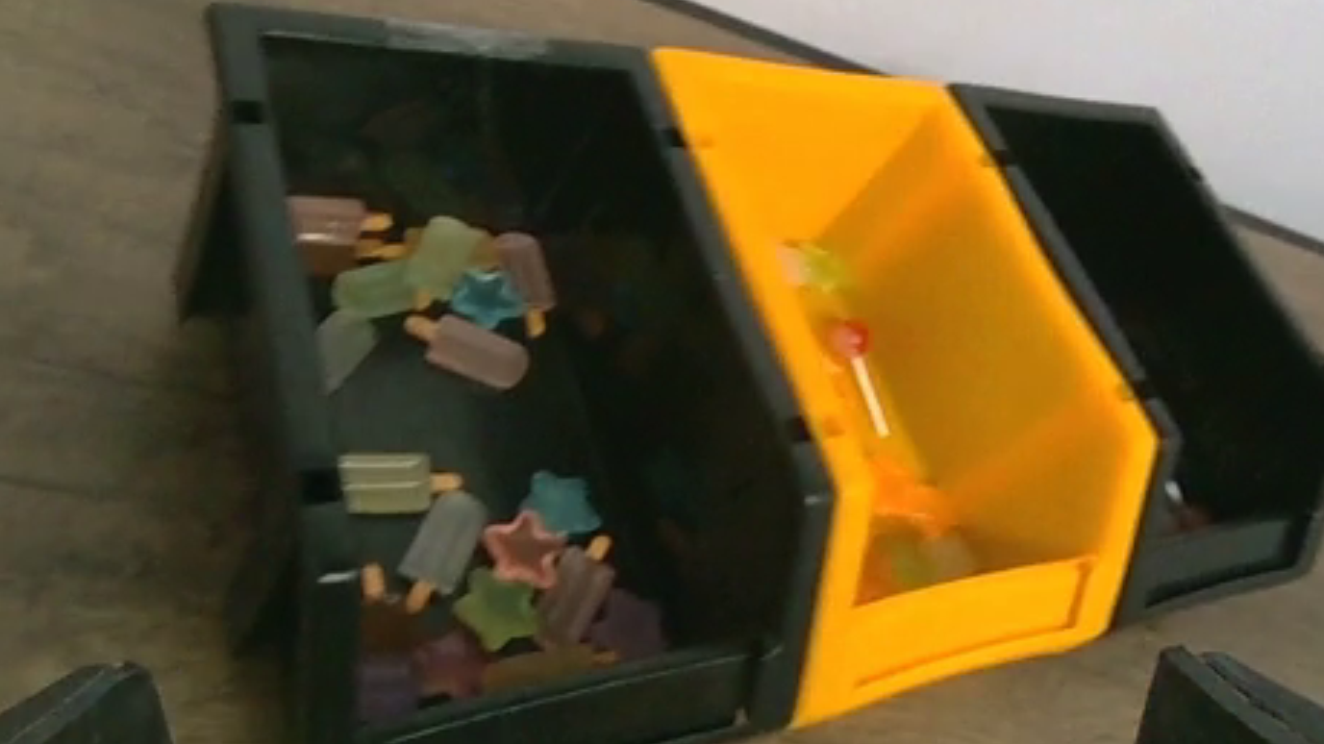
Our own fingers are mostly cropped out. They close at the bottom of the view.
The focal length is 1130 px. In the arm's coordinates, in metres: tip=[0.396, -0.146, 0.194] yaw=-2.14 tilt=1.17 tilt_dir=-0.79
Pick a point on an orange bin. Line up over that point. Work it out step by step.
Orange bin: at (987, 442)
Where the gripper would land: below the image
Error right in the image ≈ 0.192 m
Error up in the image ≈ 0.164 m
Image right, in the arm's axes = (cos(yaw), sin(yaw)) = (cos(-2.14), sin(-2.14)) = (-0.539, -0.842)
Image up, in the arm's axes = (-sin(yaw), cos(yaw)) = (0.842, -0.539)
Move = error right × image right + error up × image up = 0.192 × (-0.539, -0.842) + 0.164 × (0.842, -0.539) = (0.035, -0.250) m
Target = tip + move = (0.396, -0.146) + (0.035, -0.250) = (0.431, -0.396) m
Length of the move = √(0.035² + (-0.250)²) = 0.252 m
Lined up already (within 0.02 m)? 0.252 ≥ 0.02, so no
